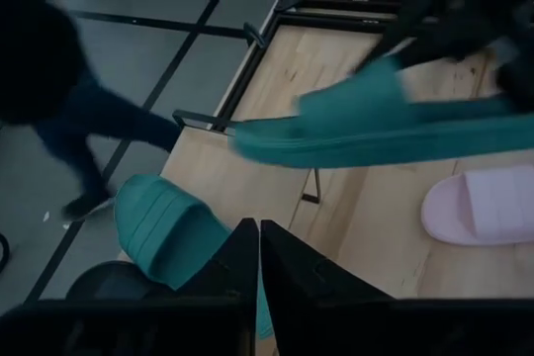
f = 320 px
**If the camera image were flipped horizontally, on which side of the teal green rubber slide near (x=173, y=233) would the pink slide near (x=483, y=206) appear, right or left?
(1) right (2) left**
2

**Scanning the photo from the right edge inward, does the pink slide near (x=483, y=206) show up later than the teal green rubber slide near (x=173, y=233)?
(1) no (2) yes**
1

